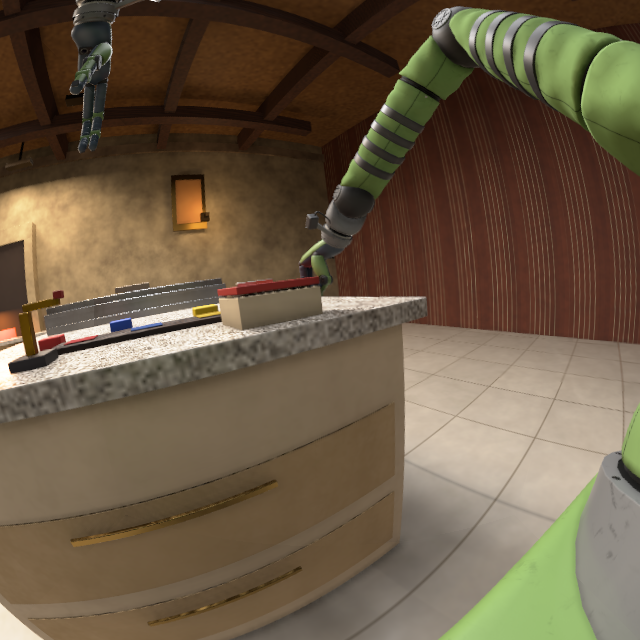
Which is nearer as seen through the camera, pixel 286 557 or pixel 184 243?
pixel 286 557

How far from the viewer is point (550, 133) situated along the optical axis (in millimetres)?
2363

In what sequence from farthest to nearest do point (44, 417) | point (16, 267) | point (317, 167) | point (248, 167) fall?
point (317, 167) → point (248, 167) → point (16, 267) → point (44, 417)

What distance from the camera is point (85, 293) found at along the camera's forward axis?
12.333 ft

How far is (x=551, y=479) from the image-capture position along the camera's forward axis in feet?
3.04

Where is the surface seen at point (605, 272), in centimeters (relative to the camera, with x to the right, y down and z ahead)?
(352.6, -58.7, 227.1)

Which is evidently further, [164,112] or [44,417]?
[164,112]

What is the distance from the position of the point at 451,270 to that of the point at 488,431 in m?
3.33

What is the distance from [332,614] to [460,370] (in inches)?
96.37

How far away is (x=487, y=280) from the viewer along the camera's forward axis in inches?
148.93

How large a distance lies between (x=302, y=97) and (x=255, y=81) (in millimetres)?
982

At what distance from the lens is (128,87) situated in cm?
255.1

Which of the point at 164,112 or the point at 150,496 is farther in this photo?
the point at 164,112

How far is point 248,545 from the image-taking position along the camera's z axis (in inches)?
19.93

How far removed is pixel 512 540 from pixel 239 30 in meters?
4.94

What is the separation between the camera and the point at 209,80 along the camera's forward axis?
305.0cm

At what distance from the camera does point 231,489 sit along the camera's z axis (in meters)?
0.48

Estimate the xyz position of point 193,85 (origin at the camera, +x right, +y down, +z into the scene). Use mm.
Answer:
(-1929, -3576, 3062)

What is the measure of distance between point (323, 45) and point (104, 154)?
415.3 cm

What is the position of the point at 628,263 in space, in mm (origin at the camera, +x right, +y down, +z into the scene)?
(3708, -679, 1972)

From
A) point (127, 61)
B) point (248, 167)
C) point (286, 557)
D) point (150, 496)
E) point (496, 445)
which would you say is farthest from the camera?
point (248, 167)

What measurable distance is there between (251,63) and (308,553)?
494.6cm

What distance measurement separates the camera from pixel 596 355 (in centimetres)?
208.9
